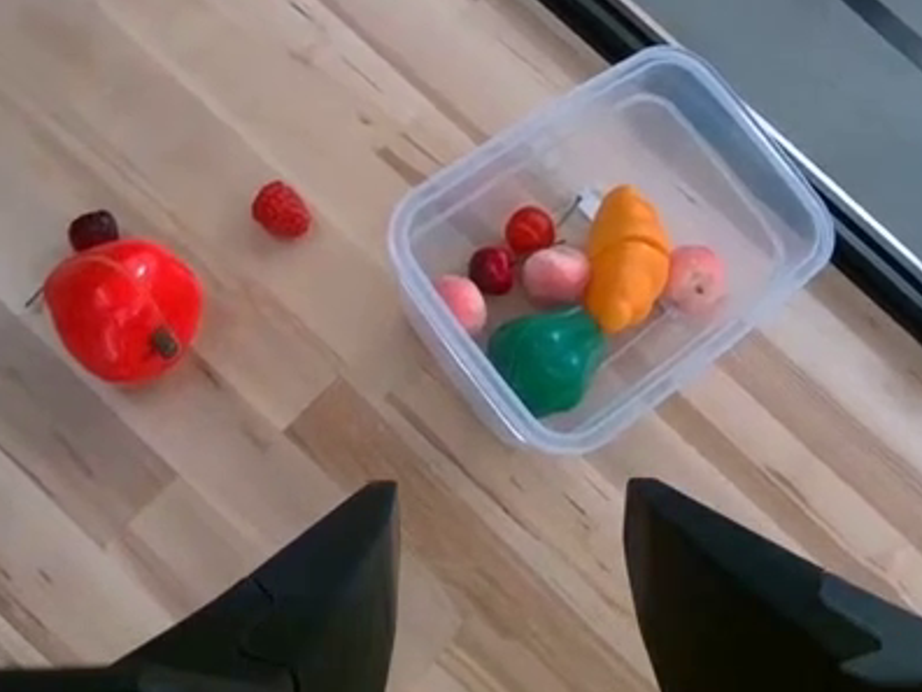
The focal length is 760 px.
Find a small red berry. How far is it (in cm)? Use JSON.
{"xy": [282, 213], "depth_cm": 35.2}
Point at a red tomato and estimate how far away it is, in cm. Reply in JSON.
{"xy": [122, 294], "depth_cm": 29.6}
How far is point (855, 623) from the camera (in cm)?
6.4
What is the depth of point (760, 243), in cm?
39.4
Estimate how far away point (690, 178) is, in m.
0.42
